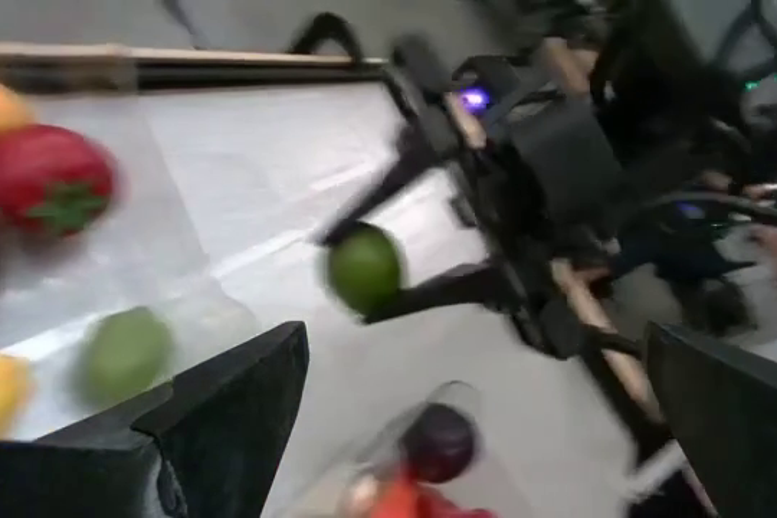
- up or down in the picture so the gripper points at the tomato near (45, 177)
- Nudge it up.
- How far is the tomato near (45, 177) laterally from where the fingertips are?
- Best guess: 0.231m left.
- how much further does the gripper need to advance to be level with the tomato near (45, 177)
- Close to 0.165m.
